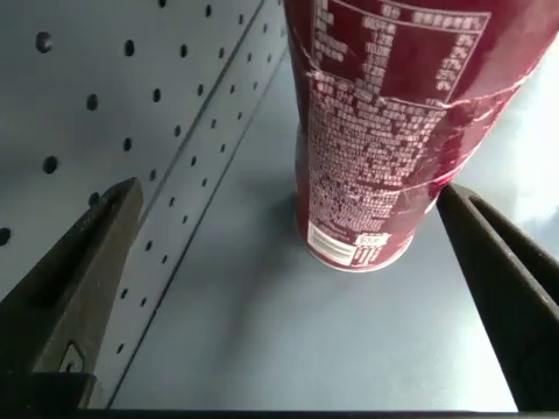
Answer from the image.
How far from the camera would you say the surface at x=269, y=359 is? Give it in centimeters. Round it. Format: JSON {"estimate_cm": 18}
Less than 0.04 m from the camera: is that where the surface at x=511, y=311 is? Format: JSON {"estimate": false}
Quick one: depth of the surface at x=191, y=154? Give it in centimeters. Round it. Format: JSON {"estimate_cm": 18}
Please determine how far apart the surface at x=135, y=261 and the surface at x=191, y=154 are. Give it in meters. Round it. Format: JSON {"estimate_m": 0.06}
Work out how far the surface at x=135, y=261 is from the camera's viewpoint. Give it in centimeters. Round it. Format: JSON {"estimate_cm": 16}
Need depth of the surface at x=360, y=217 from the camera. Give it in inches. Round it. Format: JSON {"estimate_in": 5}
